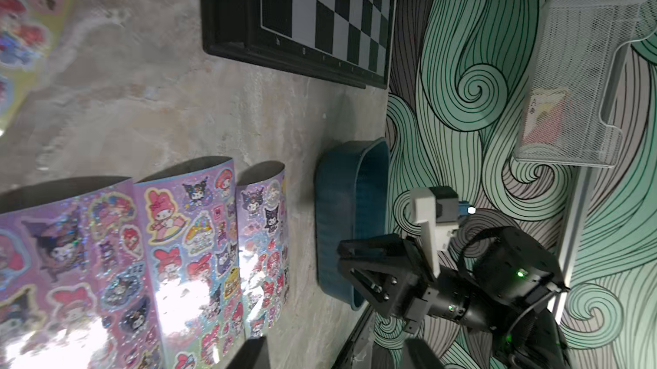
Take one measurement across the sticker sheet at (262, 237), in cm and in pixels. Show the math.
Actual size ≈ 17.0 cm
Edge pixels: (260, 181), (267, 330)
Apparent size = √((267 − 260)² + (330 − 181)²) = 149 px
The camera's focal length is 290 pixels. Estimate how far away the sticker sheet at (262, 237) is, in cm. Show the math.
Distance = focal length × actual size / apparent size = 290 × 17.0 / 149 = 33.1 cm
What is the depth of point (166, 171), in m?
0.206
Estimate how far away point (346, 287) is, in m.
0.426
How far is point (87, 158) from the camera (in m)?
0.164
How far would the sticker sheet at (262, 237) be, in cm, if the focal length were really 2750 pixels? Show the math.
Distance = focal length × actual size / apparent size = 2750 × 17.0 / 149 = 313.8 cm
